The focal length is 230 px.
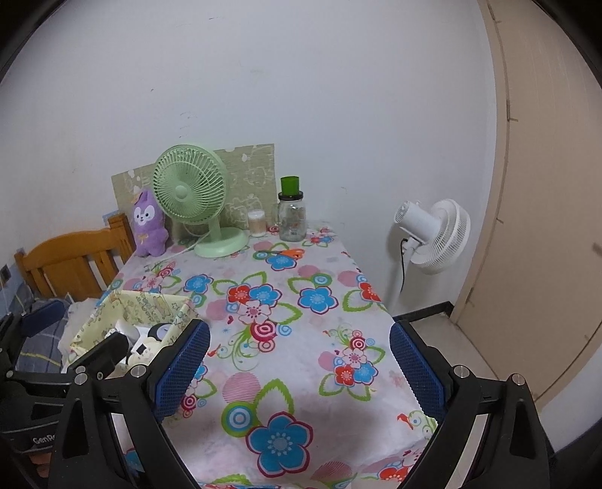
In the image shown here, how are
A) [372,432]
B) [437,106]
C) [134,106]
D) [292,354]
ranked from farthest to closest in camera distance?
[437,106] > [134,106] > [292,354] > [372,432]

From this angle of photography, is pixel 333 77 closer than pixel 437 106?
Yes

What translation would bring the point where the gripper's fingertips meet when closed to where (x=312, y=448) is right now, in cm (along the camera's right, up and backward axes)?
(1.6, -20.0, -8.5)

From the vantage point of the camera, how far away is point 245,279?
53.4cm

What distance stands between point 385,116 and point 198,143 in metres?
0.63

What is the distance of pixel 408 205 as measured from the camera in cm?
69.1

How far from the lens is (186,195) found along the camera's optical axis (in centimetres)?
48.9

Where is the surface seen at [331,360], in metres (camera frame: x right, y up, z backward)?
(0.051, -0.161, -0.335)

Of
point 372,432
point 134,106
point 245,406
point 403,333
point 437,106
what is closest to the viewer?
point 403,333

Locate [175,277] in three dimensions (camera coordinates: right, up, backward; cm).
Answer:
(-32.6, -5.1, -55.2)

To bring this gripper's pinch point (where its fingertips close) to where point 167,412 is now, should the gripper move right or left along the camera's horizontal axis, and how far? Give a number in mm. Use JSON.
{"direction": "left", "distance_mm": 49}

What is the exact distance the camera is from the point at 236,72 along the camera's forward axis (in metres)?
0.52

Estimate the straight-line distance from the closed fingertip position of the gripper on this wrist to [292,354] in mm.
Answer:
252

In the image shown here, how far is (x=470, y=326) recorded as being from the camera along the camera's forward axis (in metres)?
1.07

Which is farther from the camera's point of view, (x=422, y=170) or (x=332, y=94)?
(x=422, y=170)

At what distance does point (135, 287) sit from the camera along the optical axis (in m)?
0.51

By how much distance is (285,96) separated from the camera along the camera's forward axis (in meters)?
0.59

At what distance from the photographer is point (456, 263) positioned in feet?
3.52

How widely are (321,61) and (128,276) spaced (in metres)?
0.89

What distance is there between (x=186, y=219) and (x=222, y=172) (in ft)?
0.52

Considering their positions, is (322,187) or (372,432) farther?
(322,187)

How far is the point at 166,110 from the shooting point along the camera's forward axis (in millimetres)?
533

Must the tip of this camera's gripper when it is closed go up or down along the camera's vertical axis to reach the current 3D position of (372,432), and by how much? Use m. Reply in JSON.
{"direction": "down", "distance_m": 0.188}

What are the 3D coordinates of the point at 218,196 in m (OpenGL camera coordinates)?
(-0.195, 0.147, -0.521)

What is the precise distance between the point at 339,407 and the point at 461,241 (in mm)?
626

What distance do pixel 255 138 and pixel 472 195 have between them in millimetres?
1012

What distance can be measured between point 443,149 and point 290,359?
944 millimetres
